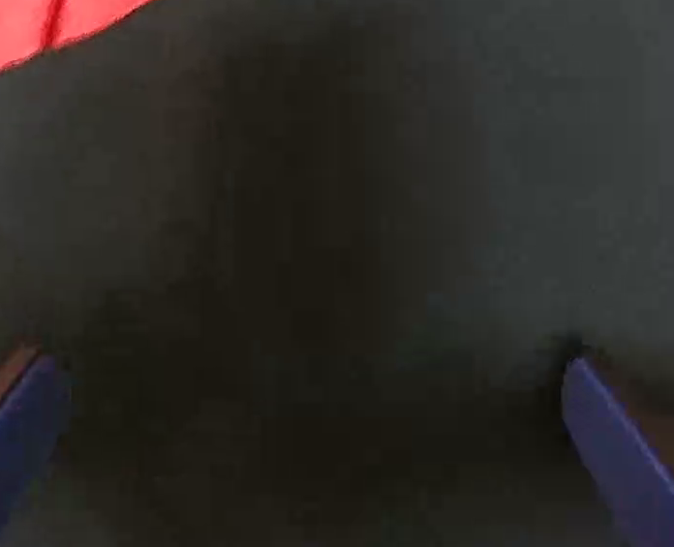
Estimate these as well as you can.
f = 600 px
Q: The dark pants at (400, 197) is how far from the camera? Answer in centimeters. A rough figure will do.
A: 13 cm.
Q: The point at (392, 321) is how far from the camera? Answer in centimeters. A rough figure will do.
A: 12 cm.
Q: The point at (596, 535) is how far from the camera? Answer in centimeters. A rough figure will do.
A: 11 cm.
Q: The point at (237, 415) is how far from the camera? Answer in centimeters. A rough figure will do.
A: 13 cm.
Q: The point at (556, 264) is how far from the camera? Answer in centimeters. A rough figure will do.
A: 12 cm.
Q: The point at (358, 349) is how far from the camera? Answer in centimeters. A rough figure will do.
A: 12 cm.
